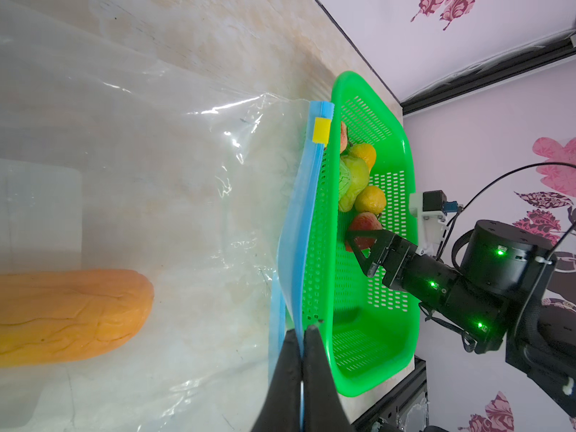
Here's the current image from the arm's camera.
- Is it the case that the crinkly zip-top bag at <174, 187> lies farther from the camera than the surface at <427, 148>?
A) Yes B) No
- B
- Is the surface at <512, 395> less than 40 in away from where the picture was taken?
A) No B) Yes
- B
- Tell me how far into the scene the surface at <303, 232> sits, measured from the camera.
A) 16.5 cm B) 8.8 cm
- B
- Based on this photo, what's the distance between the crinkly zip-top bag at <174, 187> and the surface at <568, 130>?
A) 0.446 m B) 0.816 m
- B
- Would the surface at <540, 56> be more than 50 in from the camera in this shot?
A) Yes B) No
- B
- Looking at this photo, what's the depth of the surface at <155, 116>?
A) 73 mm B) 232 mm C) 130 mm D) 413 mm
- B
